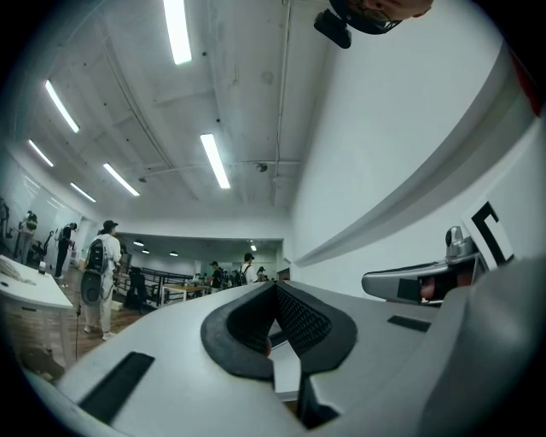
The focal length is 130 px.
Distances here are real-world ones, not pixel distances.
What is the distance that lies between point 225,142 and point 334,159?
1.968 m

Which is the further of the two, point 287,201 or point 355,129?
point 287,201

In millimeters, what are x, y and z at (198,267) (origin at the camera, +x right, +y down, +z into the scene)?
(-2948, 1943, 4384)

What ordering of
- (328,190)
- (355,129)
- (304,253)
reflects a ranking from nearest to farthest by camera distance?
(355,129), (328,190), (304,253)

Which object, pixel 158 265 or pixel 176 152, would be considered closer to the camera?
pixel 176 152

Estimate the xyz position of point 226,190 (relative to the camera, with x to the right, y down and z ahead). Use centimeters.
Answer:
(-128.6, -71.4, 328.9)

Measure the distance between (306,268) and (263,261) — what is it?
9.643 ft

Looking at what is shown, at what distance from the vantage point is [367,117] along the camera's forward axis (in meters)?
0.595

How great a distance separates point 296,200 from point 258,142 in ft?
4.340

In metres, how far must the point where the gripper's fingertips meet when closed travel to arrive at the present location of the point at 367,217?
0.909

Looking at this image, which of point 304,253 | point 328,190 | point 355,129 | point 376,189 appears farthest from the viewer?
point 304,253

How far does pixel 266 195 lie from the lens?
334.7cm

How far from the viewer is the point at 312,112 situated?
147.5 centimetres

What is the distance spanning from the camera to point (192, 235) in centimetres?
313.4

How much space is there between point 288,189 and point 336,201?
196.5 centimetres

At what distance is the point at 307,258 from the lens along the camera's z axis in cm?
229.9

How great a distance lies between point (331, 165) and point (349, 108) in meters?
0.529

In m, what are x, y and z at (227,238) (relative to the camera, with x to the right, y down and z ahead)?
(-1.222, 0.547, 3.197)

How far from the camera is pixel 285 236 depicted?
3.272 meters

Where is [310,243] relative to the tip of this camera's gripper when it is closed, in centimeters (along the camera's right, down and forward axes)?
(50.1, 32.5, 168.9)

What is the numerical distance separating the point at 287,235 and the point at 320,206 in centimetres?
194.2

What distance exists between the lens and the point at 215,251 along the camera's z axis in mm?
4743

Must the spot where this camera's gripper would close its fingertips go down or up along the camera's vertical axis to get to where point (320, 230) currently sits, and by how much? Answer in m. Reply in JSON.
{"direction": "down", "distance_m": 0.093}

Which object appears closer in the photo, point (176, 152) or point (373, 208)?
point (373, 208)

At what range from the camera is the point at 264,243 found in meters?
5.181

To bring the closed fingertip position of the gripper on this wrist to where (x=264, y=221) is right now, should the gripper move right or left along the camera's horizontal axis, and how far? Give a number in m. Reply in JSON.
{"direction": "left", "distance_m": 0.269}

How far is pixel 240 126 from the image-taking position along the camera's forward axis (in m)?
1.786
